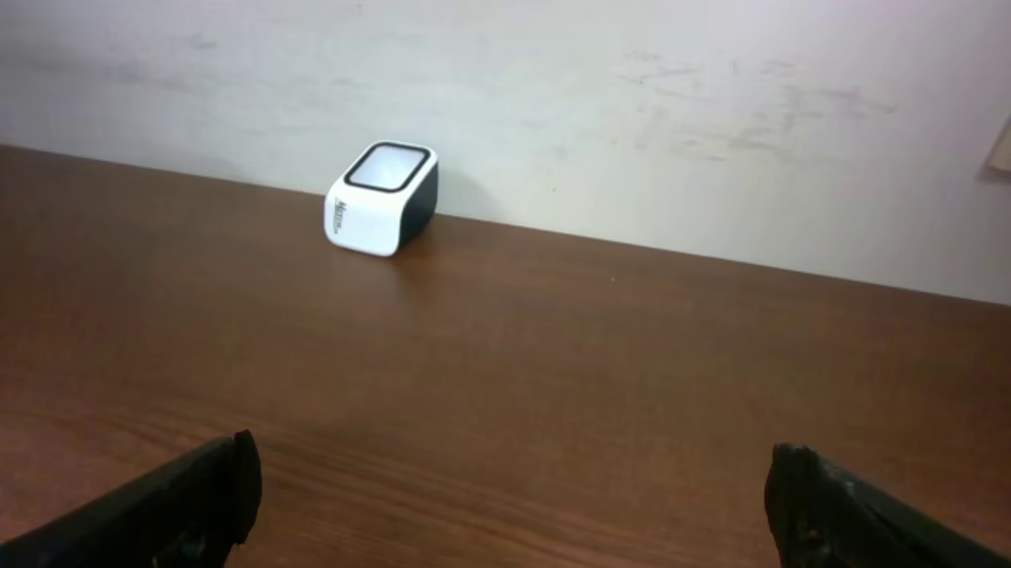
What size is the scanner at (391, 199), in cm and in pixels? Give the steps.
Actual span ≈ 12.1 cm
Opposite edges: (328, 193), (436, 204)
Span in pixels = sqrt((436 - 328)^2 + (204 - 193)^2) = 109 px
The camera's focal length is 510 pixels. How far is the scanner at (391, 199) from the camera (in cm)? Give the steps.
Distance from the camera = focal length * actual span / span in pixels = 510 * 12.1 / 109 = 56.6 cm
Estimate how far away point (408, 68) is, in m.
0.584
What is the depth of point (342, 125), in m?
0.634
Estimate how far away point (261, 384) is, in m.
0.359
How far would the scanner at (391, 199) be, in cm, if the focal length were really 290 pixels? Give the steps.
Distance from the camera = focal length * actual span / span in pixels = 290 * 12.1 / 109 = 32.2 cm
